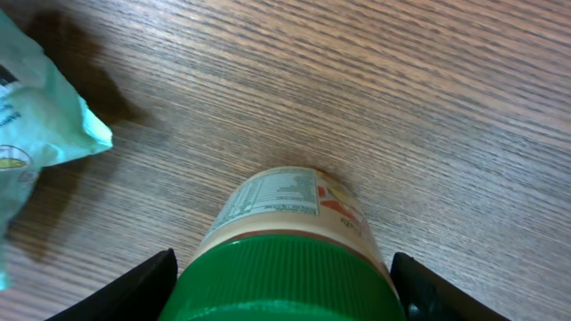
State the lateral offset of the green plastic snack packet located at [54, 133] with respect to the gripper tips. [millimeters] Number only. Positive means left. 81
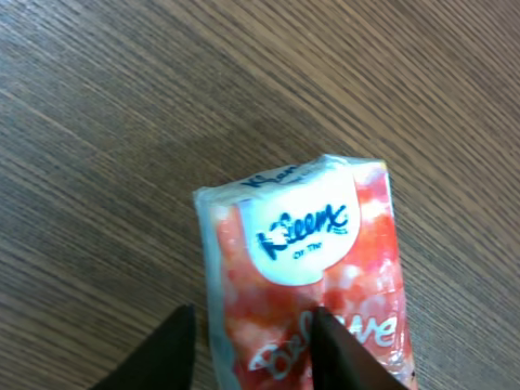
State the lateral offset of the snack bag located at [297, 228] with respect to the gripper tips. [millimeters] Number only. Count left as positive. -11
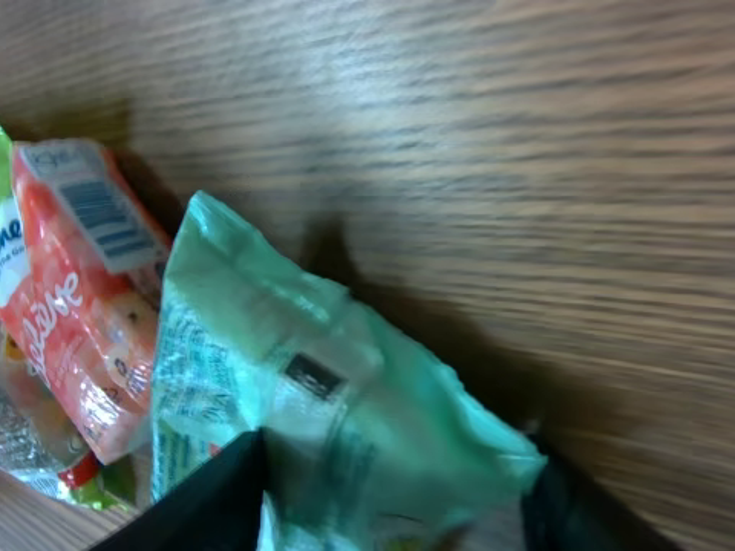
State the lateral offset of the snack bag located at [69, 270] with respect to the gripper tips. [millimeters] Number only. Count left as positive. 76
